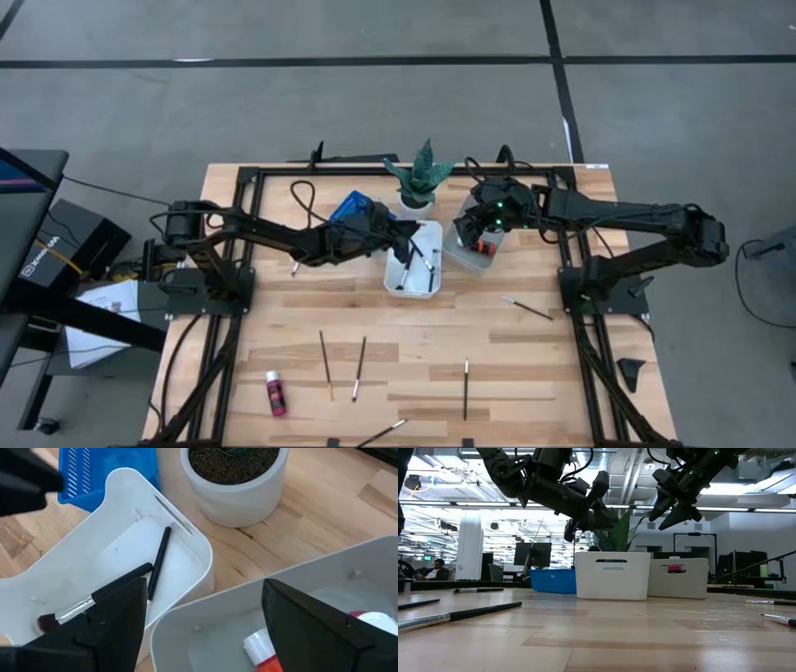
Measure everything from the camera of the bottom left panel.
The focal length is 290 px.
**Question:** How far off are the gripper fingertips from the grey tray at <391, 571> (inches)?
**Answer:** 7.3 inches

